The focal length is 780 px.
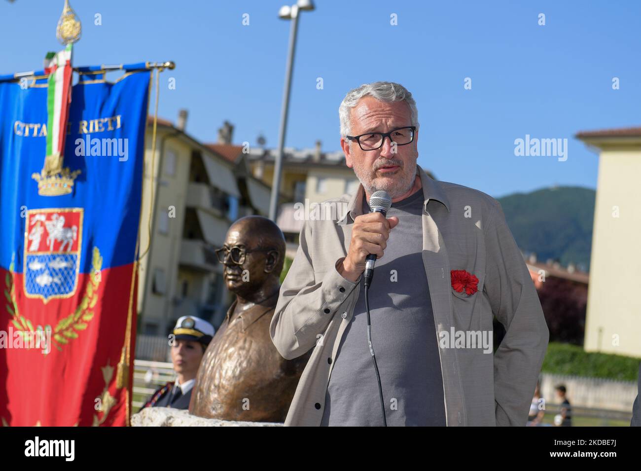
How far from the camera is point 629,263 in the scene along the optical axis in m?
35.4

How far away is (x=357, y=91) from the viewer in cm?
300

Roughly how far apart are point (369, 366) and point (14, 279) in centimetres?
535

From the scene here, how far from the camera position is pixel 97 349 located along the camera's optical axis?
22.0ft

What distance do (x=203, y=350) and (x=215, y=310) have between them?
41.5 m

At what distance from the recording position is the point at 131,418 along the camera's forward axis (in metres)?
5.90

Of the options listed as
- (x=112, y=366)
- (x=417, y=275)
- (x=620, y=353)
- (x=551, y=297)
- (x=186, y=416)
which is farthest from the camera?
(x=551, y=297)

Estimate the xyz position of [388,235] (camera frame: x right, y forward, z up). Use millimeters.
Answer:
(229, 2607, 0)

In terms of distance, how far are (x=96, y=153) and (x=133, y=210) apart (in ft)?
2.33

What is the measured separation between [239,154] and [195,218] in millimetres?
7000

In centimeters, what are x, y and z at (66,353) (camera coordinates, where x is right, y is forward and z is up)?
(-222, 681, -104)

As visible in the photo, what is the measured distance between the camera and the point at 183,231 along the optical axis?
45250mm

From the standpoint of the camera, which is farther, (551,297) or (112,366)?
(551,297)

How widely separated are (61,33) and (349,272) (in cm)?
590

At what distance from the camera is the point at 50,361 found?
680 cm

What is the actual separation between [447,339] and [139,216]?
469 centimetres

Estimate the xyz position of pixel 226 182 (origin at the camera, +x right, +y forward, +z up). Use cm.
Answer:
(-566, 4691, 321)

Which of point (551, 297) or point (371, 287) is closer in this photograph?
point (371, 287)

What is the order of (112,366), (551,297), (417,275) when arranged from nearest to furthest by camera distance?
(417,275) < (112,366) < (551,297)

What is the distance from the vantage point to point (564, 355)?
31562mm

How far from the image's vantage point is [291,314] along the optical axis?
2.85 m

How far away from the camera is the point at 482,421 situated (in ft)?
8.82

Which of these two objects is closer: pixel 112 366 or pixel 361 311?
pixel 361 311
